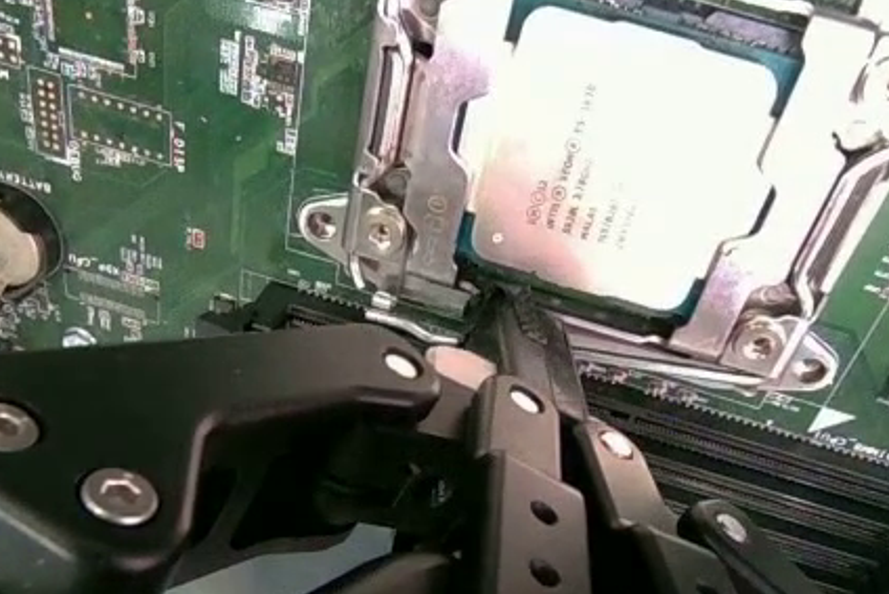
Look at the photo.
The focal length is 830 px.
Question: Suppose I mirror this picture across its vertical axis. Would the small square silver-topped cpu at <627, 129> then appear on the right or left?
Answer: left

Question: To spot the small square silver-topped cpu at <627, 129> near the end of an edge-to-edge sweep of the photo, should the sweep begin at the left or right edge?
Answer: left

